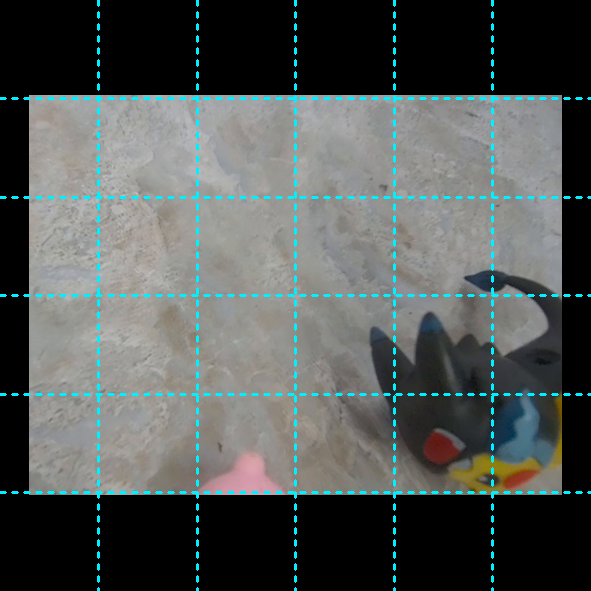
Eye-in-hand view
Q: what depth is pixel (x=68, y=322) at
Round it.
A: 13 centimeters.
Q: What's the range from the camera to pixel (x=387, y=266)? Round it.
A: 18 centimeters.
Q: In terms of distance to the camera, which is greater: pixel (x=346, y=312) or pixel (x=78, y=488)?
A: Pixel (x=346, y=312).
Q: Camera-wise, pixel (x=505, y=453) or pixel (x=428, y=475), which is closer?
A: Pixel (x=505, y=453).
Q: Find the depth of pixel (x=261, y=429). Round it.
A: 13 centimeters.
